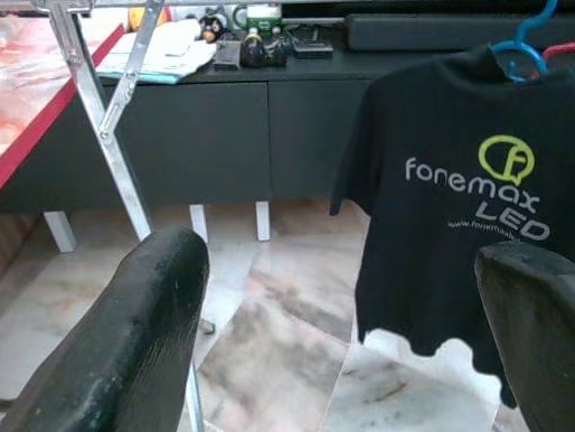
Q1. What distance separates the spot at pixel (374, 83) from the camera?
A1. Estimated at 64.5 centimeters.

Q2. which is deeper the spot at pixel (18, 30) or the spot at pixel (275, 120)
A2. Farther: the spot at pixel (275, 120)

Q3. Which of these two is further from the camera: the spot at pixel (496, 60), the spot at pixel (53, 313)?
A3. The spot at pixel (53, 313), it's more distant.

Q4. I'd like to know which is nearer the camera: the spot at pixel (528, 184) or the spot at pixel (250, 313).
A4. It looks like the spot at pixel (528, 184) is nearer.

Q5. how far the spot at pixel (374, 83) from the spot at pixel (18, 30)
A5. About 48.5 centimeters apart.

